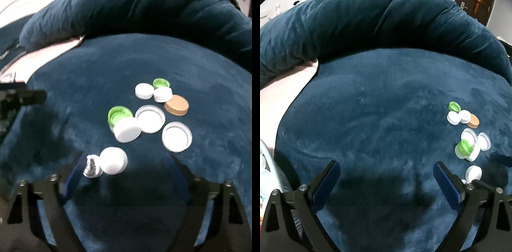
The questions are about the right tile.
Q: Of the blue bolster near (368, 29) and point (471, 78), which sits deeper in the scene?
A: Point (471, 78)
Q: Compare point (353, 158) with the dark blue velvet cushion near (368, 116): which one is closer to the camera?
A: Point (353, 158)
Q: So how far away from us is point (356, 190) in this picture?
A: Approx. 152 mm
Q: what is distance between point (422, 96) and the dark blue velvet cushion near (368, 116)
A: Approx. 130 mm
